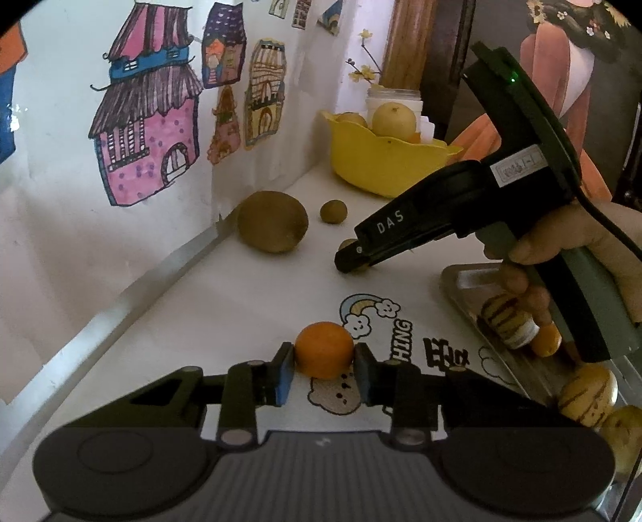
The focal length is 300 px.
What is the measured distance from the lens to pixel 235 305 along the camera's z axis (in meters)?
0.197

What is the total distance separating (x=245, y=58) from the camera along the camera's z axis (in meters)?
0.176

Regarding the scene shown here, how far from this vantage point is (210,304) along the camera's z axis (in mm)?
192

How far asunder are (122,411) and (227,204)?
19.5cm

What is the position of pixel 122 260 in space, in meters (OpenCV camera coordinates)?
(-0.105, -0.010, 0.131)

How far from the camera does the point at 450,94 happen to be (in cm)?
58.7

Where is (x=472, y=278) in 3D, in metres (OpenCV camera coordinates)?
(0.150, -0.001, 0.271)

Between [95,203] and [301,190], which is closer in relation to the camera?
[95,203]

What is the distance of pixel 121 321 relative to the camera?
15.4 centimetres

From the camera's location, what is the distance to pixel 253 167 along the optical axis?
0.842ft

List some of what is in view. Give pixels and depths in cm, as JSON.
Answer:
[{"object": "white table", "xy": [225, 309], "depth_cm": 19.2}, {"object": "shiny metal tray", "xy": [462, 281], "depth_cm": 26.3}]

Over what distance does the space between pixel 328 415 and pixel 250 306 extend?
9.2 centimetres

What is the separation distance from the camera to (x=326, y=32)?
0.984 feet

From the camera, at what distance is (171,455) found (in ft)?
0.157

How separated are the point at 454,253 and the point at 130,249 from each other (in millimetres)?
320

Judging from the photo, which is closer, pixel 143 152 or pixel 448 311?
pixel 143 152

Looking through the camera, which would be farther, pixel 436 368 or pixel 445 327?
pixel 445 327

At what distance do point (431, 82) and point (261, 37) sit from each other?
0.590m
